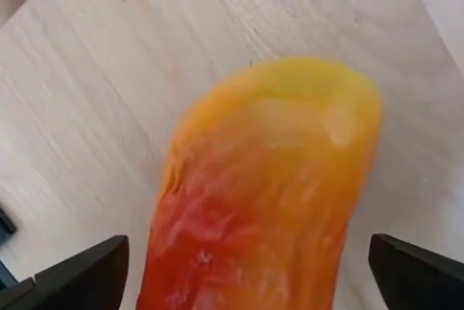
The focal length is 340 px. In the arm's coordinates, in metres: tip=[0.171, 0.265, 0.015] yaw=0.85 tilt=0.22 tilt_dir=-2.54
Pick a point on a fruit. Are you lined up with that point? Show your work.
Fruit: pixel (261, 220)
Where the gripper would land: (248, 248)
Gap right in the image ≈ 0.006 m
Gap up in the image ≈ 0.019 m
Image right, in the arm's axes = (cos(yaw), sin(yaw)) = (cos(0.85), sin(0.85)) = (0.660, 0.751)
Image up, in the arm's axes = (-sin(yaw), cos(yaw)) = (-0.751, 0.660)
Move = gap right × image right + gap up × image up = 0.006 × (0.660, 0.751) + 0.019 × (-0.751, 0.660) = (-0.010, 0.017) m
Goal = tip + move = (0.171, 0.265) + (-0.010, 0.017) = (0.161, 0.282) m
Length of the move = √((-0.010)² + 0.017²) = 0.01972 m
Lined up (within 0.02 m)? 0.01972 < 0.02, so yes
